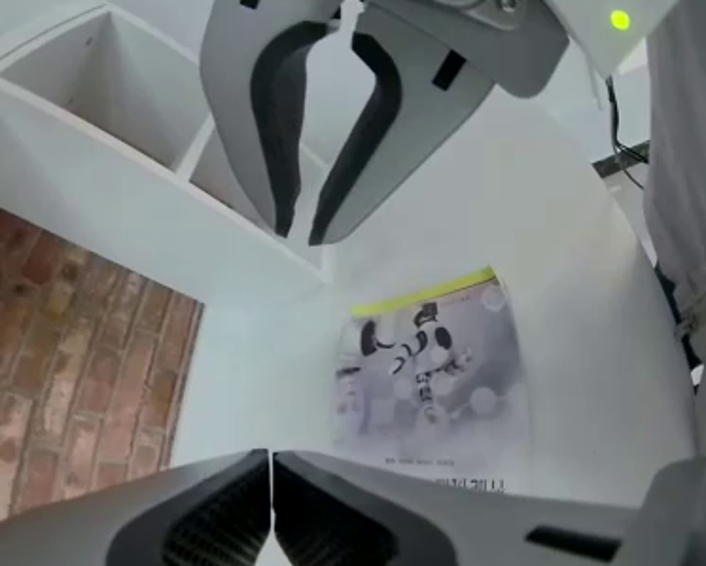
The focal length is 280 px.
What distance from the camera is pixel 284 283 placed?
1.291 feet

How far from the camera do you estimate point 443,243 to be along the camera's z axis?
13.04 inches

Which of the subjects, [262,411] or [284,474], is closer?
[284,474]

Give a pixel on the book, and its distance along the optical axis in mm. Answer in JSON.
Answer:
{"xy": [434, 373], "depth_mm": 247}

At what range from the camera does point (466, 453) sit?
202 millimetres

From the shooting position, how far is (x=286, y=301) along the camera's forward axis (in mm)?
423

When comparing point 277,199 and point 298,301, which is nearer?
point 277,199

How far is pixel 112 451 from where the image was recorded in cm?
31.3

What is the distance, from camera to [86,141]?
0.618 feet

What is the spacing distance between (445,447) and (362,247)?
26.6 centimetres

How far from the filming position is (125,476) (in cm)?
31.4

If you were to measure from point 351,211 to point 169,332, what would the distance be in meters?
0.513

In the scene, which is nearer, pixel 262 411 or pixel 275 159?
pixel 275 159

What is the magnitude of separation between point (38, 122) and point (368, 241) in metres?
0.410

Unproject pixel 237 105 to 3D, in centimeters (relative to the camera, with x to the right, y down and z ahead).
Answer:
(-3.8, -6.6, 9.1)

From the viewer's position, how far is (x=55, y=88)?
228 millimetres

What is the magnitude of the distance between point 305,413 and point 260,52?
0.319 m

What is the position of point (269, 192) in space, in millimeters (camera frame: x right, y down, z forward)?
(-34, -39, 116)
